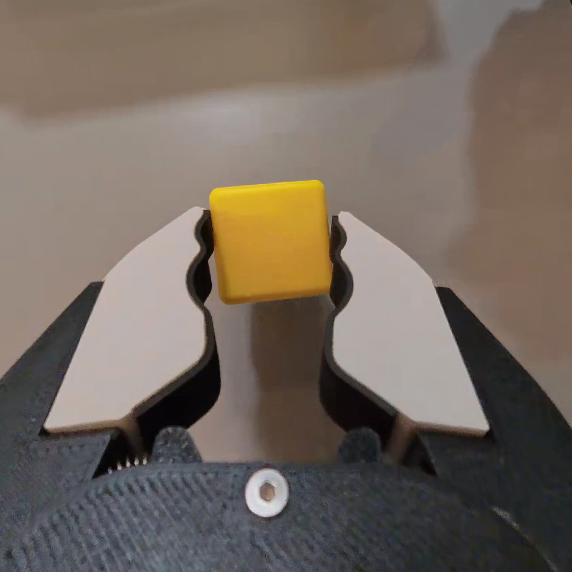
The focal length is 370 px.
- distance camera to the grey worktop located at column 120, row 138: 8 inches
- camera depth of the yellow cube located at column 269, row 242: 5 inches
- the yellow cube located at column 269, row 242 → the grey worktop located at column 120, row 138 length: 5 inches
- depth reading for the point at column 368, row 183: 8 inches
